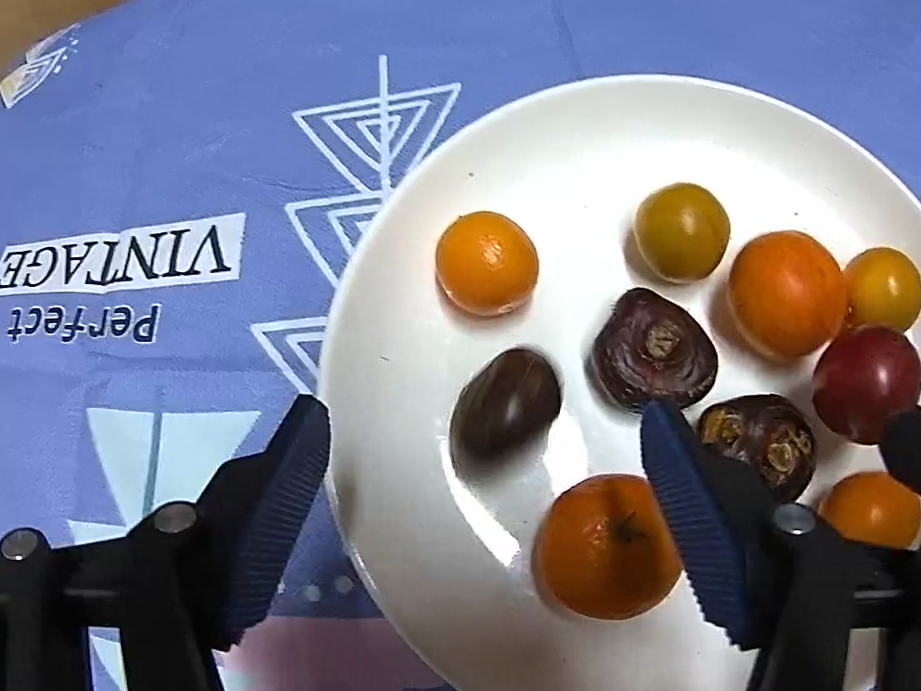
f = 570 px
Query: If I push the tangerine at (x=608, y=546) from its right side, will it move away from the centre or toward the centre of the photo?
Result: toward the centre
Query: Moving your eyes downward from the top of the picture, which do you hit first: the yellow-green fruit at (x=682, y=230) or the red plum?
Result: the yellow-green fruit
Query: Pick the item nearer the photo's right edge: the tangerine at (x=608, y=546) or the red plum?
Result: the red plum
Query: Is the left half of the image free of the red plum?
Result: yes
